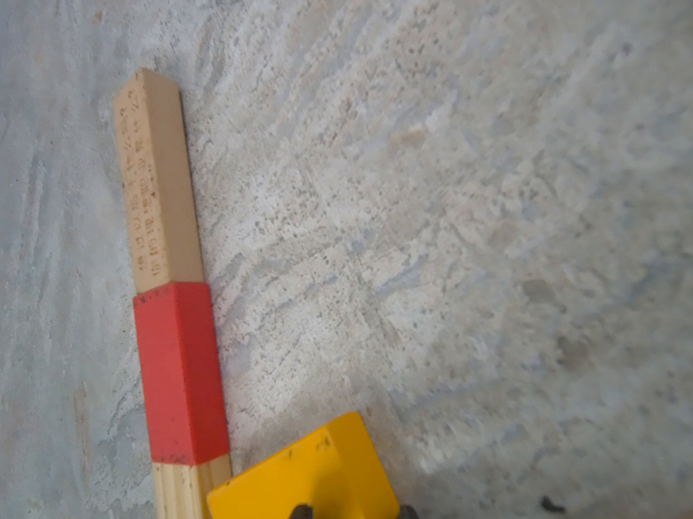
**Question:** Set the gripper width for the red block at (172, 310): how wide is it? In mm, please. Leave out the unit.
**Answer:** 30

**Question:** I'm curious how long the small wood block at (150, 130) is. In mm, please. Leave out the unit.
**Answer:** 73

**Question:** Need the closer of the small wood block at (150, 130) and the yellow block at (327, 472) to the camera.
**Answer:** yellow block

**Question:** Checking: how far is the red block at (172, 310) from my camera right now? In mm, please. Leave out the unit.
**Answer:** 130

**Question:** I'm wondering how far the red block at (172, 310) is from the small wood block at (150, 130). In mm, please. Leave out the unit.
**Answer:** 62

